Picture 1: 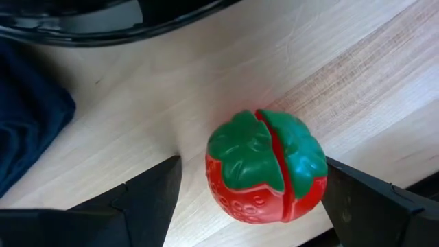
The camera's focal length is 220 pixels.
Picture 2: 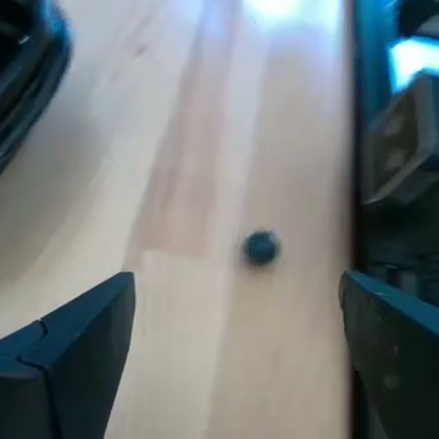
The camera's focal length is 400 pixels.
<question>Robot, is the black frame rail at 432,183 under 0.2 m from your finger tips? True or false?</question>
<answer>true</answer>
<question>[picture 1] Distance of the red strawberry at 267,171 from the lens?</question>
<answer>0.077 m</answer>
